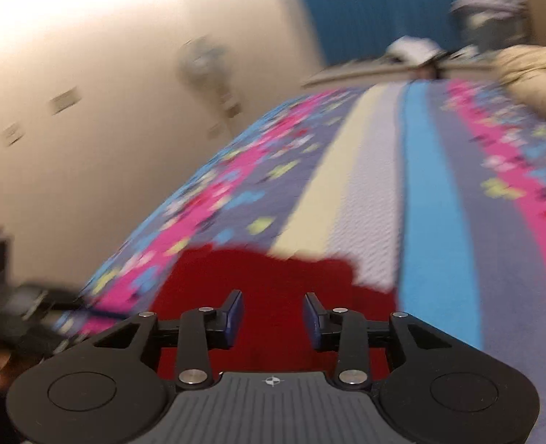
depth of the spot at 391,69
158.6cm
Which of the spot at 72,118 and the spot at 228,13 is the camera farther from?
the spot at 228,13
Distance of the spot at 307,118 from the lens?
104.9cm
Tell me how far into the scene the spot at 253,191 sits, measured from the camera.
63.9cm
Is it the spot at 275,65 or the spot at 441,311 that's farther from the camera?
the spot at 275,65
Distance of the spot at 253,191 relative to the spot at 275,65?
168.4cm
